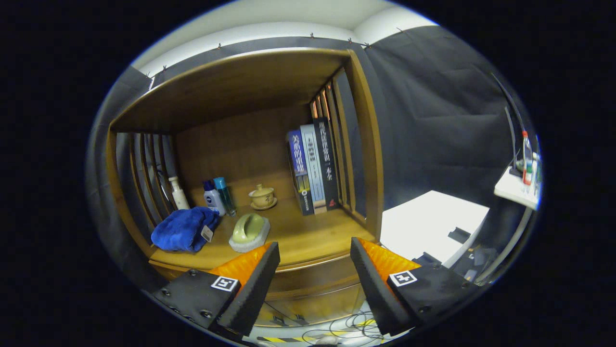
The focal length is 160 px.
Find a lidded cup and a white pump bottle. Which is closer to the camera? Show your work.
Lidded cup: pixel (262, 196), depth: about 47.8 cm
White pump bottle: pixel (179, 193), depth: about 39.5 cm
Compare the depths: 39.5 < 47.8
Closer: white pump bottle
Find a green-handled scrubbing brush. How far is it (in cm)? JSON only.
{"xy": [249, 231], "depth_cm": 30.2}
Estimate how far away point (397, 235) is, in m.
0.44
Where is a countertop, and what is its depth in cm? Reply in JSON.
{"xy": [308, 231], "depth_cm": 33.9}
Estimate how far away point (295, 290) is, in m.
0.25
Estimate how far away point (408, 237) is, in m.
0.41
